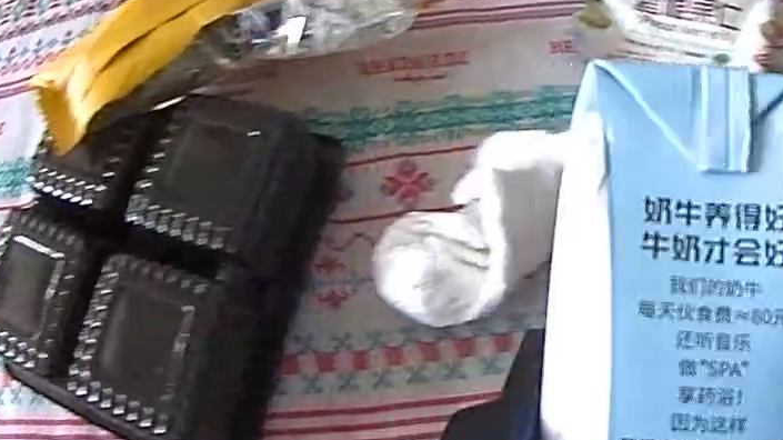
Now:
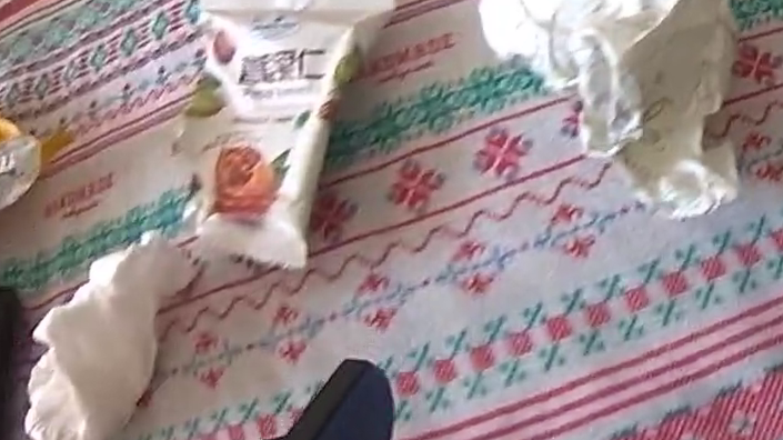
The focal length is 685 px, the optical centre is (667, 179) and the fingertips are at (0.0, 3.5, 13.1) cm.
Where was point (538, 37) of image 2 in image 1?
out of view
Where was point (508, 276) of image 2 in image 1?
out of view
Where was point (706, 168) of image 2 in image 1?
out of view
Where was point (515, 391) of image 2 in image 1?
out of view
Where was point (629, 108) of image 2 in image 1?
out of view
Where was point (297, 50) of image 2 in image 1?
[717, 0]
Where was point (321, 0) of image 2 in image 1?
out of view
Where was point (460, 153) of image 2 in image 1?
out of view
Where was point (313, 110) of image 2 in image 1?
[735, 56]
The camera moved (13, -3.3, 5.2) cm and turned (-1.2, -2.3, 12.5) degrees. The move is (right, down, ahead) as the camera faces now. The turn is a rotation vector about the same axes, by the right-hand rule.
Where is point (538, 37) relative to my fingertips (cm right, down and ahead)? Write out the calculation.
Match in image 1: out of view, so can't triangulate
Estimated depth ≈ 18.8 cm
Right of the camera = (x - centre x) * depth / focal length = (538 - 667) * 18.8 / 685 = -3.5 cm
Down from the camera = (y - centre y) * depth / focal length = (37 - 179) * 18.8 / 685 = -3.9 cm
Offset = (right, down, depth) - fingertips = (-3.5, -3.9, 18.8) - (0.0, 3.5, 13.1) = (-3.5, -7.4, 5.7) cm
Between the fingers? no
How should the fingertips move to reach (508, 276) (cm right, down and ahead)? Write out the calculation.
Match in image 1: out of view, so can't triangulate
Estimated depth ≈ 18.0 cm
Right of the camera = (x - centre x) * depth / focal length = (508 - 667) * 18.0 / 685 = -4.2 cm
Down from the camera = (y - centre y) * depth / focal length = (276 - 179) * 18.0 / 685 = 2.5 cm
Offset = (right, down, depth) - fingertips = (-4.2, 2.5, 18.0) - (0.0, 3.5, 13.1) = (-4.2, -1.0, 4.9) cm
Between the fingers? no
